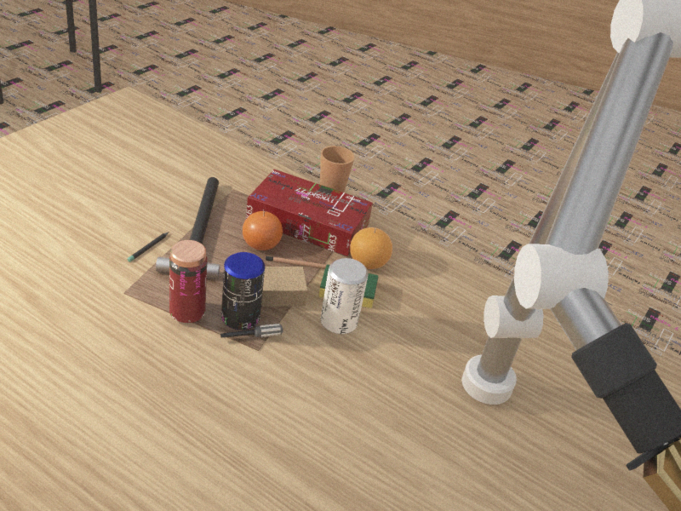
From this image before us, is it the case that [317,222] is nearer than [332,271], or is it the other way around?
[332,271]

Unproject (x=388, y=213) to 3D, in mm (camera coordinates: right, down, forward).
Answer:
(173, -152, 2745)

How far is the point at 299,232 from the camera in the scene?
4.878 ft

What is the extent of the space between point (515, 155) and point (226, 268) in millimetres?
2228

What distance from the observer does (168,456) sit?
1076mm

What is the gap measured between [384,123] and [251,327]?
211.1 centimetres

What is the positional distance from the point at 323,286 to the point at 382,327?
0.128 metres

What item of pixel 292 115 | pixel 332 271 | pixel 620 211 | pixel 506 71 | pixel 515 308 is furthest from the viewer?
pixel 506 71

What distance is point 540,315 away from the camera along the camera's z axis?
114.1 cm

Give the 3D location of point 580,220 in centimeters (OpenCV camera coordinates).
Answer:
(23.7, -3.5, 75.0)

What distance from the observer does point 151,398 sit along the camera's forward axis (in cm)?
115.1

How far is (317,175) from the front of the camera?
2.870 metres

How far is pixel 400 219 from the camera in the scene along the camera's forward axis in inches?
107.35

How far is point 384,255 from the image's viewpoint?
4.660 feet

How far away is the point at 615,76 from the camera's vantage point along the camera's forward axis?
2.609ft

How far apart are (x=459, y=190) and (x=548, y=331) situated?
1.588 m

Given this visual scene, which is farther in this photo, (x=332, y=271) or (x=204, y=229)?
(x=204, y=229)
